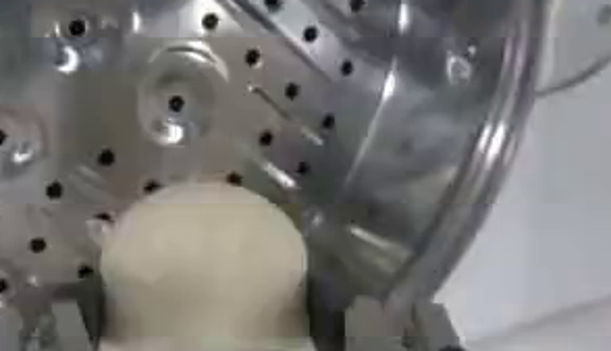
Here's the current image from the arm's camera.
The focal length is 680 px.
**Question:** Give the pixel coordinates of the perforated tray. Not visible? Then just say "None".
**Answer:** 3,50

